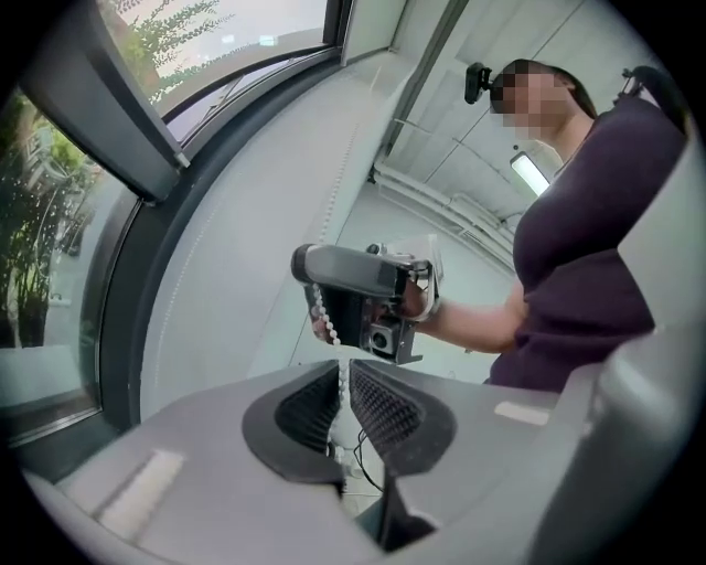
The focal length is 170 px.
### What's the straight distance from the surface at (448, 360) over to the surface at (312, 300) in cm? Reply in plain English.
Taking depth into account, the surface at (448, 360) and the surface at (312, 300) are 249.3 centimetres apart.

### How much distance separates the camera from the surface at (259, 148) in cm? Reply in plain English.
From where the picture was taken, the surface at (259, 148) is about 27.3 centimetres away.

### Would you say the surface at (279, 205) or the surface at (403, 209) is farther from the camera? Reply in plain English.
Of the surface at (279, 205) and the surface at (403, 209), the one sitting further away is the surface at (403, 209).

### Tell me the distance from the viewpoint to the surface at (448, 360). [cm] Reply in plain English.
The camera sees the surface at (448, 360) at a depth of 192.9 centimetres.

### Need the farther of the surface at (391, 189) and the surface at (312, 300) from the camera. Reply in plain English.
Measured from the camera, the farther of the surface at (391, 189) and the surface at (312, 300) is the surface at (391, 189).

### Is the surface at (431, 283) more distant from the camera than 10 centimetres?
Yes.

